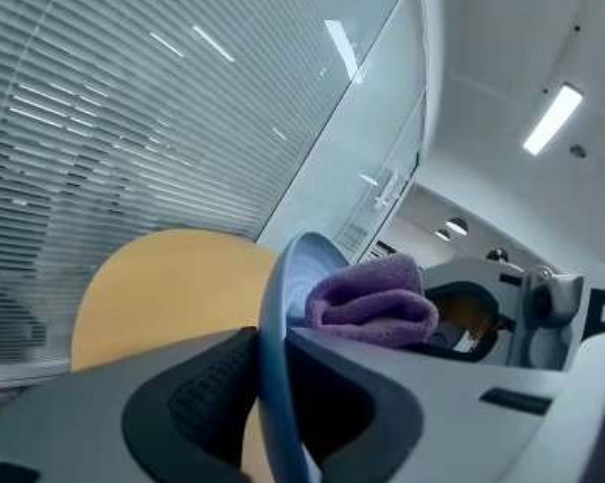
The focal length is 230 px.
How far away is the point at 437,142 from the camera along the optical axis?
354.7 cm

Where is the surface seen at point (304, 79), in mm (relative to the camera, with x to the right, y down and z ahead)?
(23, -548, 697)

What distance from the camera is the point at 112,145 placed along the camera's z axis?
37.5cm

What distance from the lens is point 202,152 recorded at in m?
0.576

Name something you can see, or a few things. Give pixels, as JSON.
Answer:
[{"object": "plate", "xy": [277, 323]}]

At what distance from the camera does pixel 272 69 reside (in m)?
0.580

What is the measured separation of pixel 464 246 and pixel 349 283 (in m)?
6.942

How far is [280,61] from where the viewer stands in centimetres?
58.2

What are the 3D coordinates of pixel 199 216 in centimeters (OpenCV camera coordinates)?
(-32.9, -7.7, 70.5)

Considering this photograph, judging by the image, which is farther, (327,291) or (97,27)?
(97,27)

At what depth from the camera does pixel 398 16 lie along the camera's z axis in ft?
2.891

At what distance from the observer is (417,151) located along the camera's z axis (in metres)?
2.770

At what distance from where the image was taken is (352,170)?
56.98 inches

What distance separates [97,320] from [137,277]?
12.7cm

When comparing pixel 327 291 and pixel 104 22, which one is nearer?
pixel 327 291

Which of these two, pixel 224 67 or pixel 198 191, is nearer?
pixel 224 67

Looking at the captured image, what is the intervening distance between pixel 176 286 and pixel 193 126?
397mm

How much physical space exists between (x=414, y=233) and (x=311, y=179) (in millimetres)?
5900
